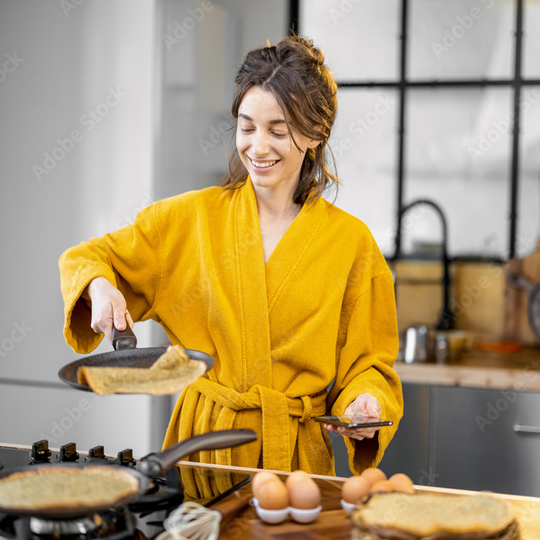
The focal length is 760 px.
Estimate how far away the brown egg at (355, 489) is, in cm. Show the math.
Endpoints: (341, 489), (369, 489)
True span: about 4.0 cm
Apparent span = 369 - 341 = 28 px
Distance = focal length * true span / apparent span = 760 * 4.0 / 28 = 108.6 cm
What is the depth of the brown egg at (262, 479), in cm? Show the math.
Endpoints: (252, 494), (278, 476)
True span: about 4.3 cm
Apparent span = sqrt((278 - 252)^2 + (494 - 476)^2) = 32 px
Distance = focal length * true span / apparent span = 760 * 4.3 / 32 = 102.1 cm
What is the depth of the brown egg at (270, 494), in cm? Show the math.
Endpoints: (254, 496), (288, 496)
True span: about 4.7 cm
Apparent span = 288 - 254 = 34 px
Distance = focal length * true span / apparent span = 760 * 4.7 / 34 = 105.1 cm
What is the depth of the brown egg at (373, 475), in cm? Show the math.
Endpoints: (360, 475), (387, 478)
True span: about 4.0 cm
Apparent span = sqrt((387 - 360)^2 + (478 - 475)^2) = 27 px
Distance = focal length * true span / apparent span = 760 * 4.0 / 27 = 112.6 cm
